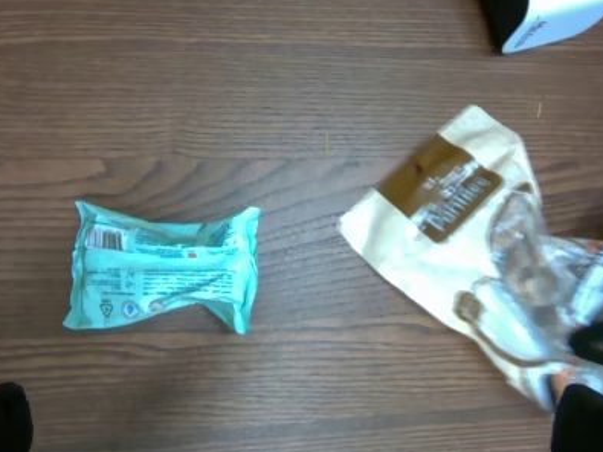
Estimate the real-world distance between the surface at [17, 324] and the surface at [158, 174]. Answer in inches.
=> around 5.5 inches
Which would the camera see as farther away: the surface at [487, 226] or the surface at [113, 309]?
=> the surface at [487, 226]
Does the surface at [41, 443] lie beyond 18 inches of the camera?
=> nope
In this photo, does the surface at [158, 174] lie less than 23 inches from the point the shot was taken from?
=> yep
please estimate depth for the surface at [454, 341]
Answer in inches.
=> around 15.1 inches
